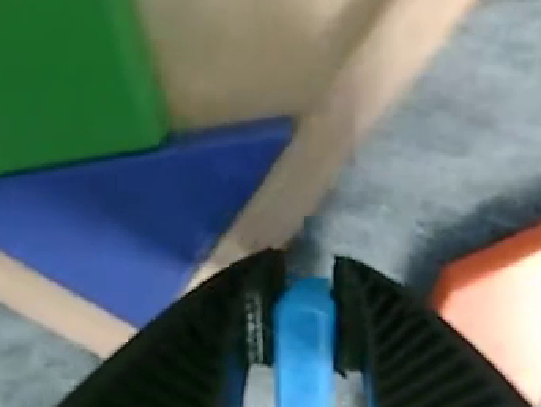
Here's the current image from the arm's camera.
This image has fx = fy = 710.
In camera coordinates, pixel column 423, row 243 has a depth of 13.1 cm.
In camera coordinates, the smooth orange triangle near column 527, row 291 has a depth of 12.3 cm.
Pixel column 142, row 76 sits 11.4 cm from the camera.
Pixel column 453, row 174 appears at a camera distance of 12.4 cm.
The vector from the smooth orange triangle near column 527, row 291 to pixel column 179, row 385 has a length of 6.3 cm.
